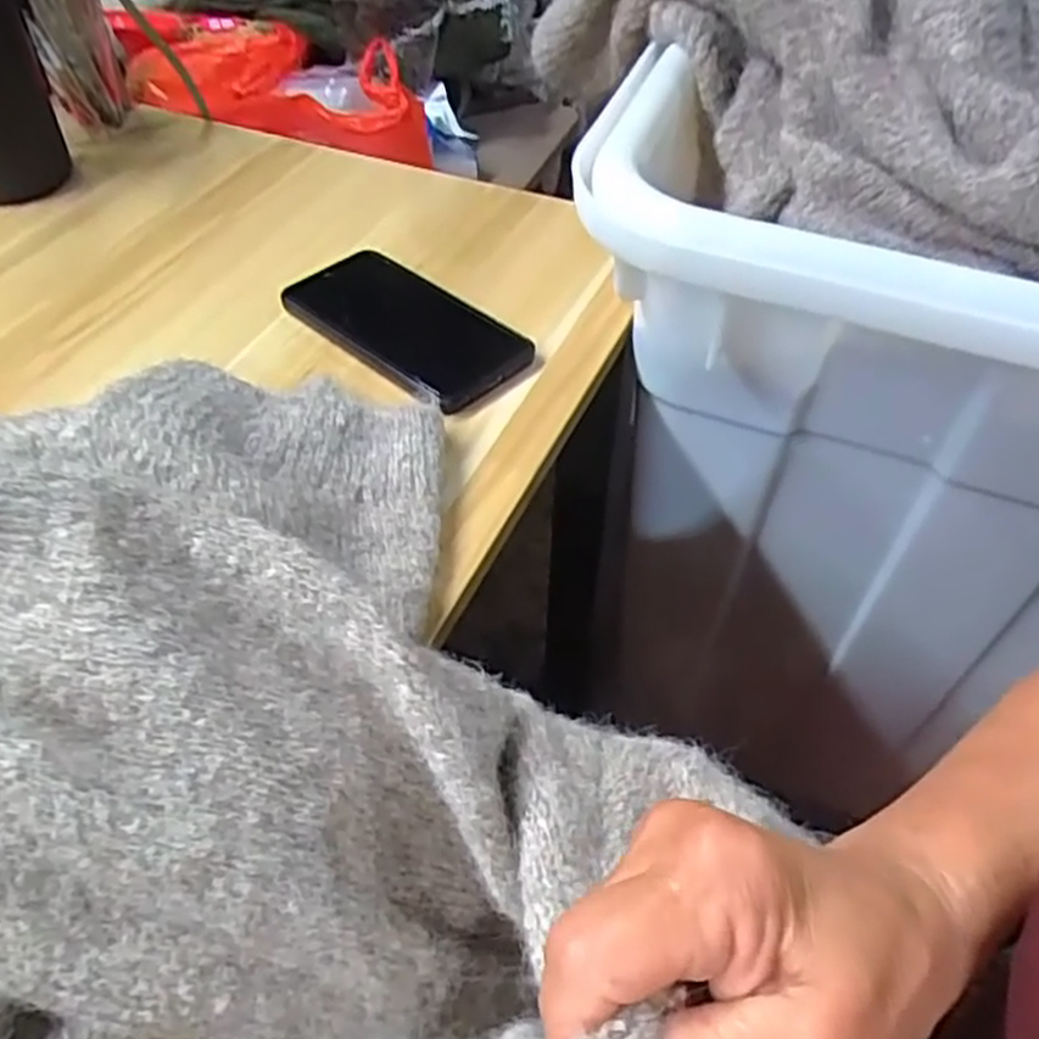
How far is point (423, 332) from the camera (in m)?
0.532
